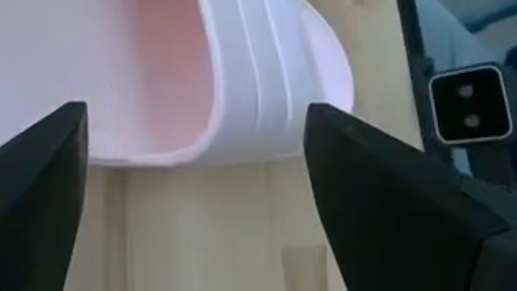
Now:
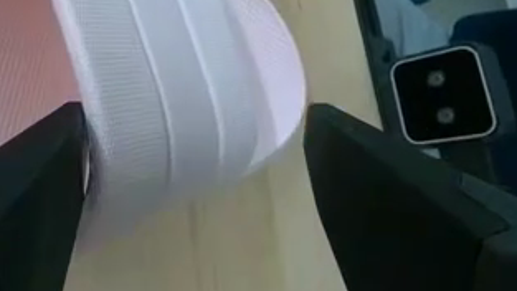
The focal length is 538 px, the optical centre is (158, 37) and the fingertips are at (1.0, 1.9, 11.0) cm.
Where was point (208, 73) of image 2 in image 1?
[287, 80]
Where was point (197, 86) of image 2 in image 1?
[280, 89]
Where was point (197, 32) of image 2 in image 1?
[282, 50]
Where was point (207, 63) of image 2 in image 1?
[287, 73]
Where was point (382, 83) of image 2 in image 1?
[421, 93]
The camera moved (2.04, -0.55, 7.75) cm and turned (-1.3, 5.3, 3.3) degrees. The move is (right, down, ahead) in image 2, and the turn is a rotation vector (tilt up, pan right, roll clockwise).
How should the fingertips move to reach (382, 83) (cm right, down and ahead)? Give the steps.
Same point in image 1: (421, 93)
Lens distortion: small
Corrected for the turn = (421, 93) rotated by (1.3, -5.3, -3.3) degrees = (364, 66)
Parallax in x = 364 - 382 = -18 px
Pixels from centre = 364 - 158 = 206 px
Depth = (focal length * move right - pixels from centre * move ahead) / parallax = (538 * 2.04 - 206 * 7.75) / (-18) = (1097.52 - 1596.5) / (-18) = -498.98 / (-18) = 27.7 cm
Right of the camera = (x - centre x) * depth / focal length = (382 - 158) * 27.7 / 538 = 11.5 cm
Down from the camera = (y - centre y) * depth / focal length = (83 - 37) * 27.7 / 538 = 2.4 cm
From the fingertips = (right, down, depth) - fingertips = (11.5, 2.4, 27.7) - (1.0, 1.9, 11.0) = (10.5, 0.5, 16.7) cm
If I closed now, would that point be between the fingertips? no
